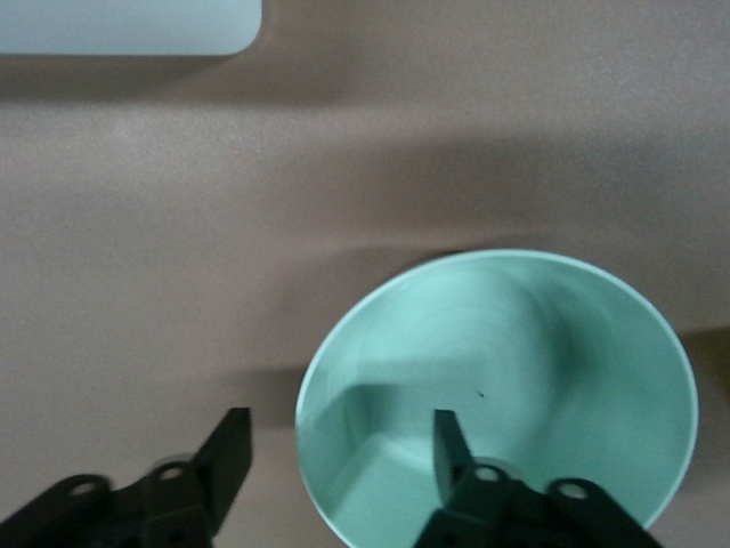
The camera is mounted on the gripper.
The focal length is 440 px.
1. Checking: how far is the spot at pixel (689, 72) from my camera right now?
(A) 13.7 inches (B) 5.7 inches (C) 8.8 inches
B
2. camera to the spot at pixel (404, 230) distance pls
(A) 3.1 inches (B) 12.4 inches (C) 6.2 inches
C
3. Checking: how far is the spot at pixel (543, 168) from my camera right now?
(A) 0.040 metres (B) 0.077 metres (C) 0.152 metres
C
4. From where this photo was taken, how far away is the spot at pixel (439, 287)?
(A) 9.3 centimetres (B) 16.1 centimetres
B
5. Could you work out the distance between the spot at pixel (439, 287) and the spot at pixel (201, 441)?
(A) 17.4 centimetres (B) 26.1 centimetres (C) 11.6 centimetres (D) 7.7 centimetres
C
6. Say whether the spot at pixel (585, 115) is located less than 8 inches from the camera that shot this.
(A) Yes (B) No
A
